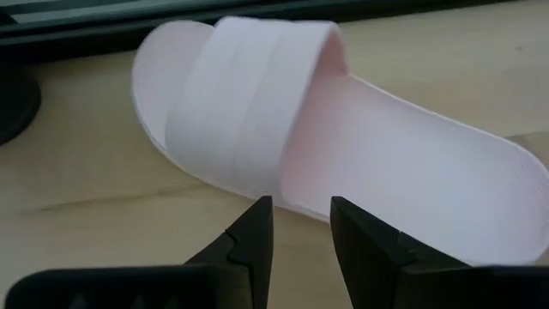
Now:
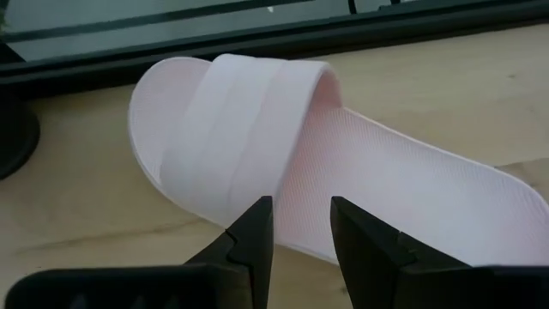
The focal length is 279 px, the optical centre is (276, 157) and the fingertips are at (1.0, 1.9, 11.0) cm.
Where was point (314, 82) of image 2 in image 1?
[319, 47]
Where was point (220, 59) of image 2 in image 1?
[223, 23]
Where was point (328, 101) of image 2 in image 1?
[333, 66]
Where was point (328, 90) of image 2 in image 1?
[334, 54]
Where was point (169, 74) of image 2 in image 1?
[171, 38]
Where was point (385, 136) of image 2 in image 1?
[392, 104]
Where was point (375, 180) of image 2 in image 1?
[379, 146]
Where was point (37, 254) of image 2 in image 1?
[40, 216]
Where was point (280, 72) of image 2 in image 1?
[285, 35]
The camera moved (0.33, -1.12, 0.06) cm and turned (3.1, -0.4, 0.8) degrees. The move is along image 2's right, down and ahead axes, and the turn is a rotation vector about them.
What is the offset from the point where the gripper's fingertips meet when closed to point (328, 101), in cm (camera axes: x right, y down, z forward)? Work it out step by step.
Match in image 1: (333, 66)
Lens distortion: small
Without the rotation = (333, 66) rotated by (-3.1, 0.4, -0.8) degrees = (333, 82)
Shift in y = 82 - 101 = -19 px
Pixels from centre = 82 - 157 = -75 px
Depth = (focal length * move down - pixels from centre * move ahead) / shift = (279 * (-1.12) - (-75) * 0.06) / (-19) = (-312.48 - (-4.5)) / (-19) = -307.98 / (-19) = 16.2 cm
Right of the camera = (x - centre x) * depth / focal length = (328 - 276) * 16.2 / 279 = 3.0 cm
Down from the camera = (y - centre y) * depth / focal length = (101 - 157) * 16.2 / 279 = -3.3 cm
From the fingertips = (right, down, depth) - fingertips = (3.0, -3.3, 16.2) - (1.0, 1.9, 11.0) = (2.0, -5.2, 5.2) cm
Would the fingertips close on that exact spot? no
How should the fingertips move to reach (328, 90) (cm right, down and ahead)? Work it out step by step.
Match in image 1: (334, 54)
Lens distortion: small
Without the rotation = (334, 54) rotated by (-3.1, 0.4, -0.8) degrees = (334, 70)
Shift in y = 70 - 90 = -20 px
Pixels from centre = 70 - 157 = -87 px
Depth = (focal length * move down - pixels from centre * move ahead) / shift = (279 * (-1.12) - (-87) * 0.06) / (-20) = (-312.48 - (-5.22)) / (-20) = -307.26 / (-20) = 15.4 cm
Right of the camera = (x - centre x) * depth / focal length = (328 - 276) * 15.4 / 279 = 2.9 cm
Down from the camera = (y - centre y) * depth / focal length = (90 - 157) * 15.4 / 279 = -3.7 cm
From the fingertips = (right, down, depth) - fingertips = (2.9, -3.7, 15.4) - (1.0, 1.9, 11.0) = (1.9, -5.6, 4.4) cm
Would the fingertips close on that exact spot? no
